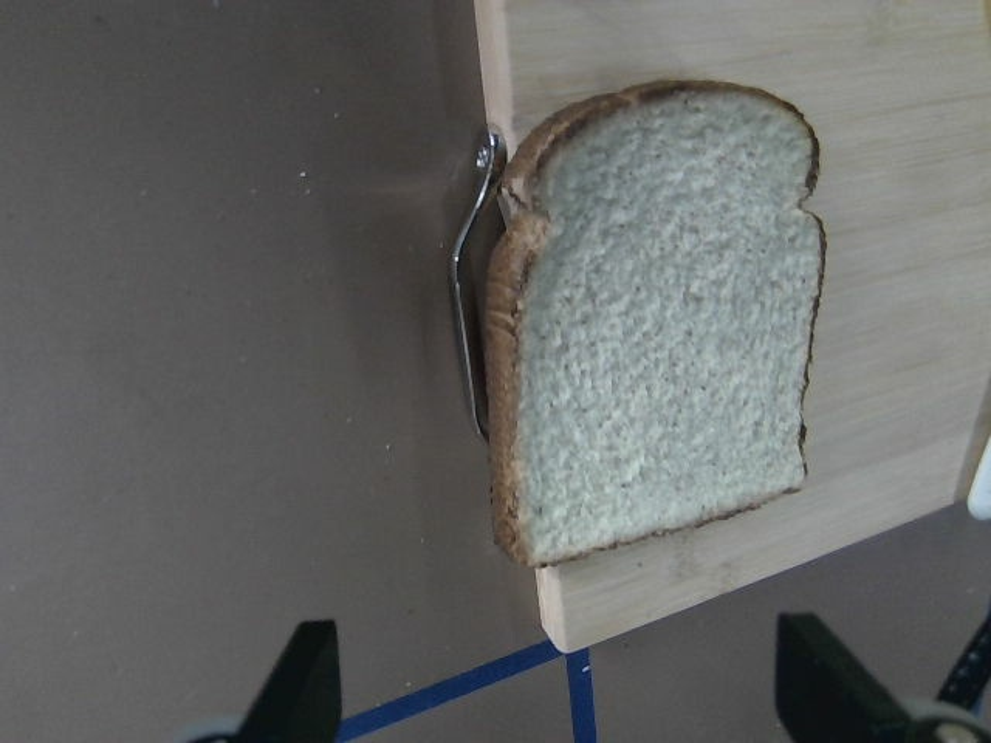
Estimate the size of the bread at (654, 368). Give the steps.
Actual size ≈ 13.1 cm
Endpoints: (654, 84), (654, 533)
Size in the image = 533 − 84 = 449 px
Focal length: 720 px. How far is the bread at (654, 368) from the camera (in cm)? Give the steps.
Depth = focal length × actual size ÷ size in the image = 720 × 13.1 ÷ 449 = 21.0 cm
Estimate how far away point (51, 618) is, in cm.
19.5
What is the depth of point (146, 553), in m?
0.20
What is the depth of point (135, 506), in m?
0.19
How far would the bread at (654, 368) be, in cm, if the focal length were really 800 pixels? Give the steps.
Depth = focal length × actual size ÷ size in the image = 800 × 13.1 ÷ 449 = 23.3 cm
